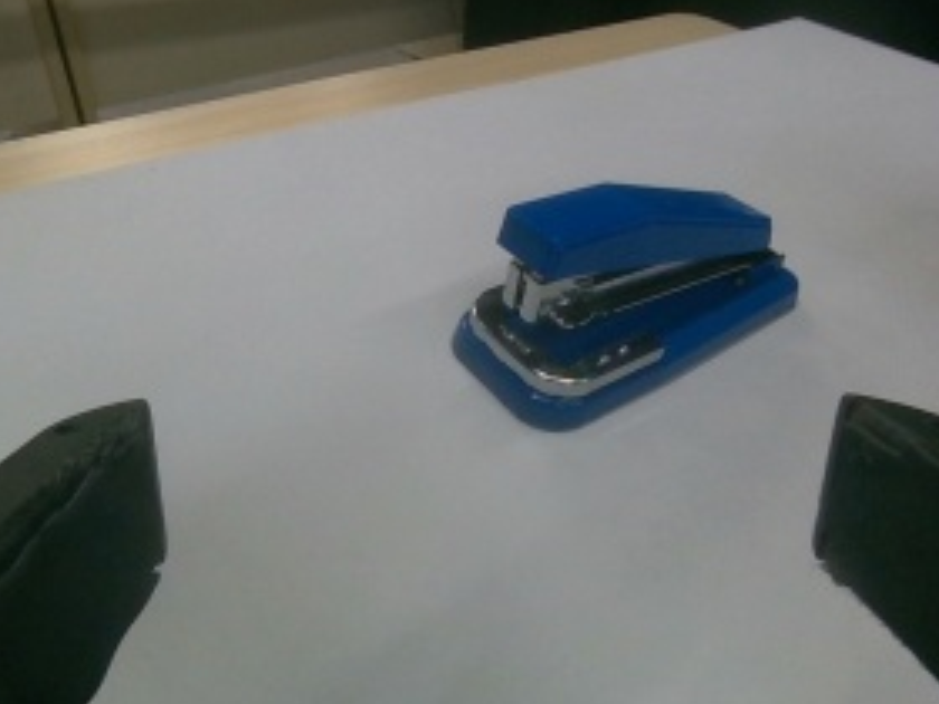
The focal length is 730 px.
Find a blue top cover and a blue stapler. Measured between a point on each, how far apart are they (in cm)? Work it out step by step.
Blue top cover: pixel (612, 226), depth ≈ 20.9 cm
Blue stapler: pixel (648, 276), depth ≈ 24.3 cm
Difference in the image plane ≈ 2.3 cm
Depth difference = 24.3 - 20.9 = 3.4 cm
Straight-line distance = sqrt(difference in the image plane^2 + depth difference^2) = sqrt(2.3^2 + 3.4^2) = 4.1 cm
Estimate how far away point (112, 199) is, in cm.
31.1
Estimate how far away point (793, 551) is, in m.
0.198
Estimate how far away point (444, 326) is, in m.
0.260
